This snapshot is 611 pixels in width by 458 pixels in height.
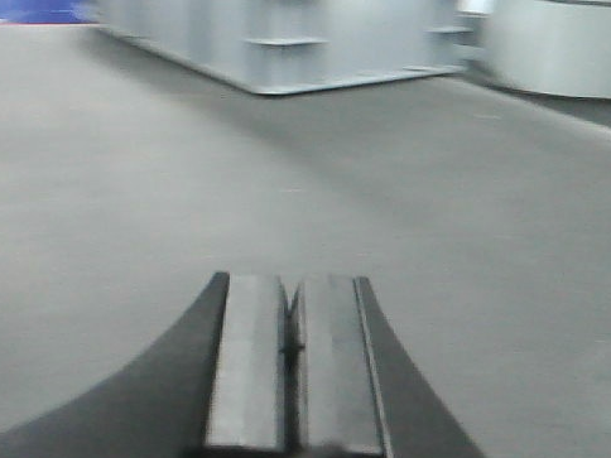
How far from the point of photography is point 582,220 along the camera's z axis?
1.654ft

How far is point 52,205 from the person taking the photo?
447 millimetres

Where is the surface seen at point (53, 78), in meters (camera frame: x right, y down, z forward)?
(-0.320, -0.191, 0.773)

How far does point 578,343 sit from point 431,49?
0.62 metres

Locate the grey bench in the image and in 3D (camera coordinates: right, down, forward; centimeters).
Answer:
(77,186), at (-17.9, -3.4, 48.2)

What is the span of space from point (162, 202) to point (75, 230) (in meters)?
0.07

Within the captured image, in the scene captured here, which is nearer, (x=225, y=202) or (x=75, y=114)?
(x=225, y=202)

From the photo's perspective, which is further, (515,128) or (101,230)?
(515,128)

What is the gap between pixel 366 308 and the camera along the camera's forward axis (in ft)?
0.33

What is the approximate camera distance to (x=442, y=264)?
16.44 inches

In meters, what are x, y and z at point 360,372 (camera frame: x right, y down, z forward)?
(0.007, 0.019, 0.084)

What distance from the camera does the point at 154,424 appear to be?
0.07 meters

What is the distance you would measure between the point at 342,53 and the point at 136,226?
460 millimetres

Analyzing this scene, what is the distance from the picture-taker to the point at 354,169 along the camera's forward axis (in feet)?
1.85

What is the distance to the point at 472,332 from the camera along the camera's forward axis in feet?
1.15

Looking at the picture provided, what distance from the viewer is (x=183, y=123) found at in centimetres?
66.1

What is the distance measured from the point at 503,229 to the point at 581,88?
463 mm
